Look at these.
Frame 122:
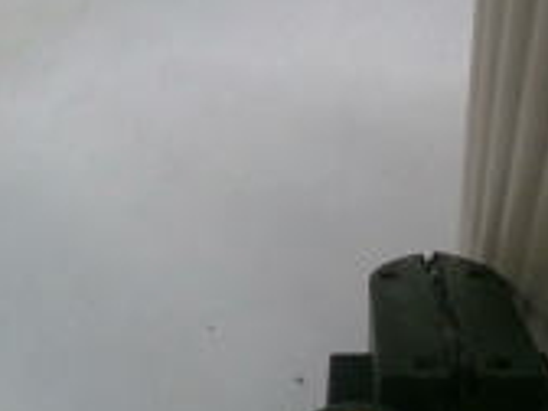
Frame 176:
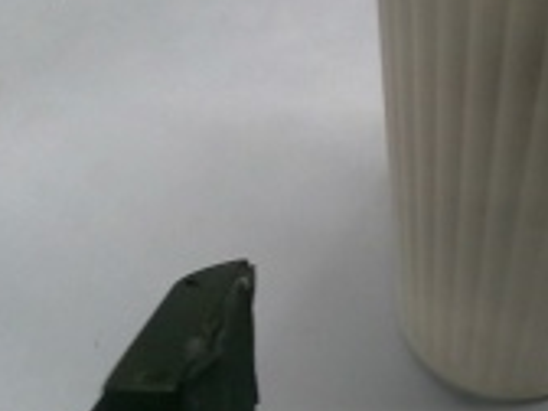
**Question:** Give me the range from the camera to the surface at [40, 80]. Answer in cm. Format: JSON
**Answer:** {"value_cm": 26.6}

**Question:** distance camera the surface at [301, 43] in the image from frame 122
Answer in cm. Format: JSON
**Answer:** {"value_cm": 19.6}

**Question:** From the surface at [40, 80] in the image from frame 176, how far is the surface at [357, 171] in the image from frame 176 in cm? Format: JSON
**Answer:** {"value_cm": 12.3}

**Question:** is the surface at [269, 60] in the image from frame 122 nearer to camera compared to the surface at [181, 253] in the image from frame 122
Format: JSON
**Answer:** {"value": false}

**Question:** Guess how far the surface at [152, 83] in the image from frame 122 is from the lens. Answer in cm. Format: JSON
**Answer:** {"value_cm": 19.6}

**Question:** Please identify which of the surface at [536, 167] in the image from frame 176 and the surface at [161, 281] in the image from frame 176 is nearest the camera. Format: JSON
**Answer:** {"value": "surface at [536, 167] in the image from frame 176"}

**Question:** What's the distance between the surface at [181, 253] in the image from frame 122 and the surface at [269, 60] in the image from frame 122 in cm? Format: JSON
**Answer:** {"value_cm": 6.2}

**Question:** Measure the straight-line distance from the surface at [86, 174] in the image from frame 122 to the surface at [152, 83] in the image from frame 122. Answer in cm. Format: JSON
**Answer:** {"value_cm": 3.2}

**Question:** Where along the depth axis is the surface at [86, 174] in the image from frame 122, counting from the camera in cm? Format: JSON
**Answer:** {"value_cm": 18.0}

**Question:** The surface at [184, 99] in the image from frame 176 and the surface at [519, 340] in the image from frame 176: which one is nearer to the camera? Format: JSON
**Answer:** {"value": "surface at [519, 340] in the image from frame 176"}

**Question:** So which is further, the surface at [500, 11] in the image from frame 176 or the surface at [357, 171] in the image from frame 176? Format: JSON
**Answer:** {"value": "surface at [357, 171] in the image from frame 176"}

